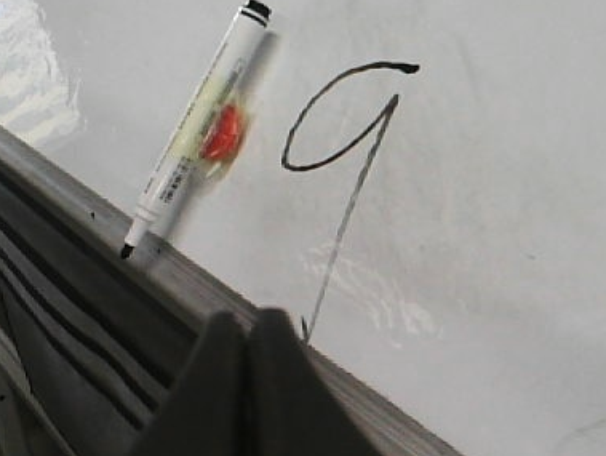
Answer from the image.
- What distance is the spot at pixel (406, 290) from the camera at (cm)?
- About 30.1 cm
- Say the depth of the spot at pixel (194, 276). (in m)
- About 0.371 m
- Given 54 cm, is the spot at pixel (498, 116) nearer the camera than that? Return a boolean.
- True
